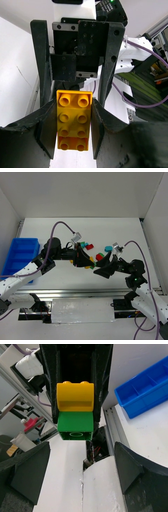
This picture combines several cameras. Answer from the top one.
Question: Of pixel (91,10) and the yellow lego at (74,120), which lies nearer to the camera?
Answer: The yellow lego at (74,120)

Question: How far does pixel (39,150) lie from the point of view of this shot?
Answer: Roughly 7.3 cm

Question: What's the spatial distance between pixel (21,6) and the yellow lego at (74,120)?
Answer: Roughly 64.3 cm

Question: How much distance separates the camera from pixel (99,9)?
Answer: Roughly 24.6 cm

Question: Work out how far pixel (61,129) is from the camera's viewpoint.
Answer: Roughly 12.6 cm

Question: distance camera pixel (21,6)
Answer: Roughly 58.5 cm

